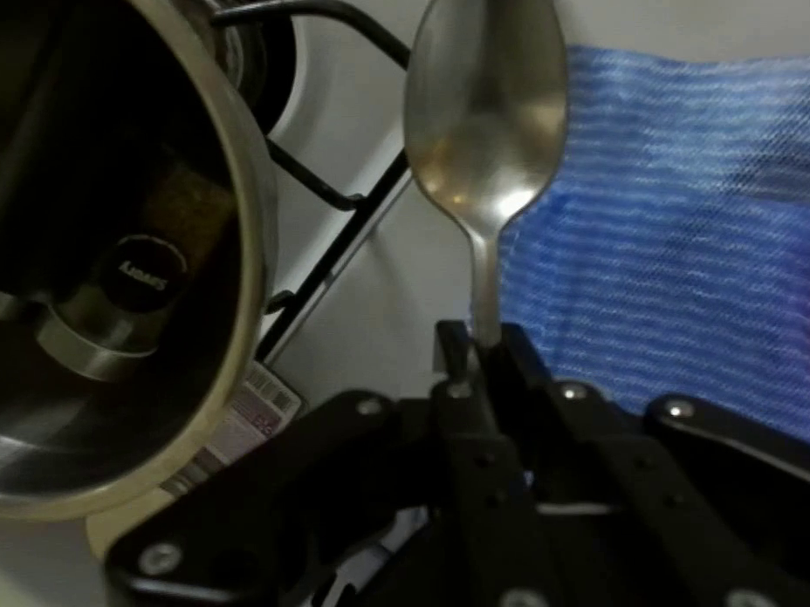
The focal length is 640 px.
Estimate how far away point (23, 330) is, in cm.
24.3
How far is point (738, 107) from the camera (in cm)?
22.8
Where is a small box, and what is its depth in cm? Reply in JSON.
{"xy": [255, 403], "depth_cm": 27.0}
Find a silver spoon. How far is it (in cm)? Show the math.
Pixel: (487, 136)
Endpoints: (409, 163), (559, 163)
Size in the image = 559 - 409 = 150 px
True size ≈ 3.8 cm
Distance = focal length * true size / size in the image = 640 * 3.8 / 150 = 16.2 cm
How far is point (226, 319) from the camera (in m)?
0.225
